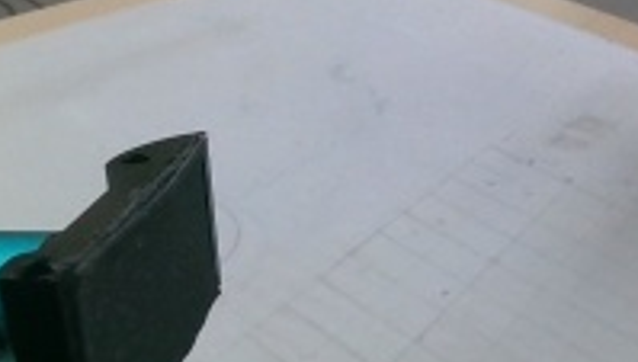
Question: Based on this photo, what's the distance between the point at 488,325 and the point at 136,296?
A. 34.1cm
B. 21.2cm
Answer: B

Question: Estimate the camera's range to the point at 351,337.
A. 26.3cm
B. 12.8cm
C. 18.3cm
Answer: A

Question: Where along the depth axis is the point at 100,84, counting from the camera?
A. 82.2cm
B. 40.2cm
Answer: B

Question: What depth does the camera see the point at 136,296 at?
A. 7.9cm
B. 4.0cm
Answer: A

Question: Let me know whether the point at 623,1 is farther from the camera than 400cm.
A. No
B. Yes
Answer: A

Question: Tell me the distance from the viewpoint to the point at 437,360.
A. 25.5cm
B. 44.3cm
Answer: A

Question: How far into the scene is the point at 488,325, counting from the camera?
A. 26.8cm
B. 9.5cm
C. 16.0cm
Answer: A

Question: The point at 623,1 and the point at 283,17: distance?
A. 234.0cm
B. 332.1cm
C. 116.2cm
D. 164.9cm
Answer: A

